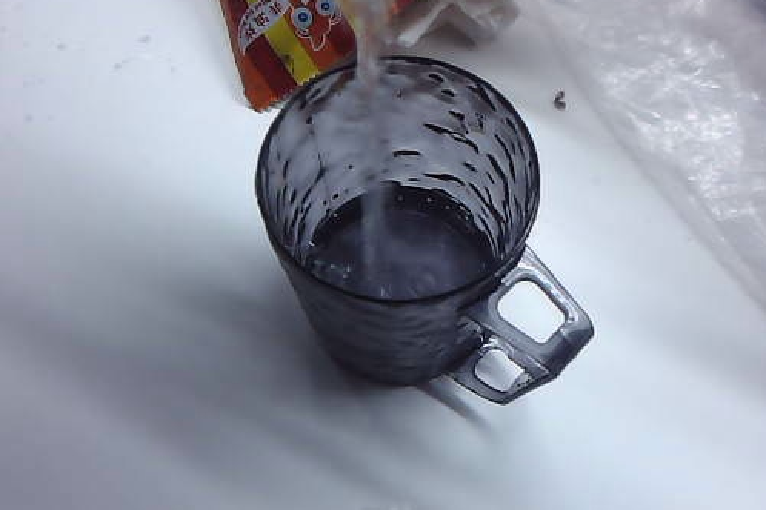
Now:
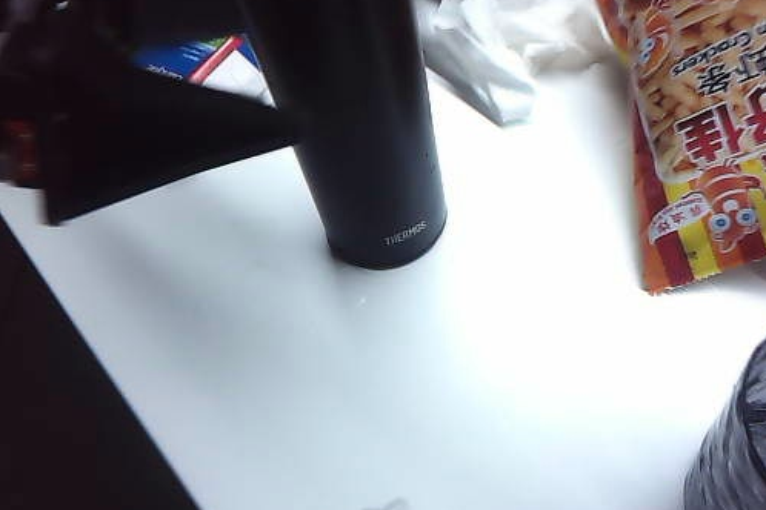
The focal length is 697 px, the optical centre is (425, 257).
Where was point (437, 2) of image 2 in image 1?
out of view
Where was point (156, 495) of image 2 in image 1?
out of view
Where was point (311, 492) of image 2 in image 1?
out of view
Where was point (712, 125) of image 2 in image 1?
out of view
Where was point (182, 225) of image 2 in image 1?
out of view
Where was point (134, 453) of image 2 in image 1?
out of view
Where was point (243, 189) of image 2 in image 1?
out of view
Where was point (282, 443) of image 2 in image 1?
out of view
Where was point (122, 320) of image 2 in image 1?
out of view
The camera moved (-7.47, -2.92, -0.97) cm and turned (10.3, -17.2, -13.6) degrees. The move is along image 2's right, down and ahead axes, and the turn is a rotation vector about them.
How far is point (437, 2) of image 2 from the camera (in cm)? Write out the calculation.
Same point in image 1: out of view, so can't triangulate
Depth ≈ 44.0 cm
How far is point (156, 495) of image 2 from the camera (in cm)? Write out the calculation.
Same point in image 1: out of view, so can't triangulate
Depth ≈ 30.3 cm
